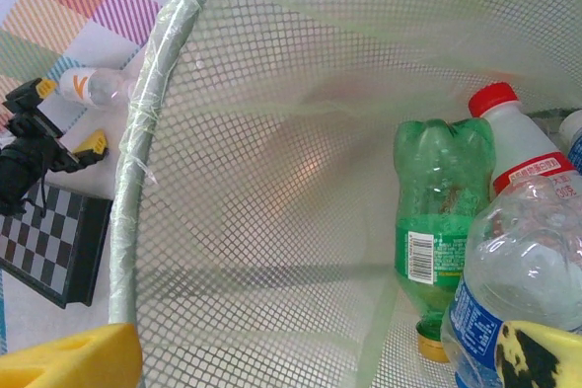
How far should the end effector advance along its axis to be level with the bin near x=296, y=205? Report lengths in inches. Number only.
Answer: 4.5
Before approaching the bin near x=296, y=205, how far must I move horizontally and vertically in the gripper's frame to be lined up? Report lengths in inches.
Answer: left by 0.4 and down by 0.9
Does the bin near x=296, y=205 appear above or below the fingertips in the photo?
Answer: above
